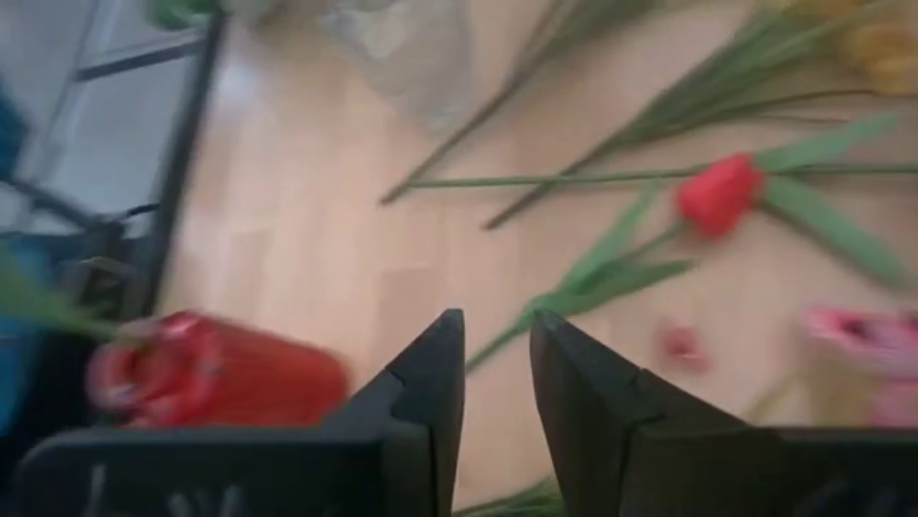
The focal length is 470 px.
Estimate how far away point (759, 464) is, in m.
0.040
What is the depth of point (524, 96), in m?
0.326
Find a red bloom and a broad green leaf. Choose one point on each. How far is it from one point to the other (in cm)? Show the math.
Red bloom: pixel (715, 196), depth: about 23.2 cm
Broad green leaf: pixel (792, 200), depth: about 24.6 cm
Offset across the image: about 5.0 cm
Depth offset = 24.6 - 23.2 = 1.4 cm
Straight-line distance = sqrt(offset across the image^2 + depth offset^2) = sqrt(5.0^2 + 1.4^2) = 5.2 cm
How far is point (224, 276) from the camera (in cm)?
34.7
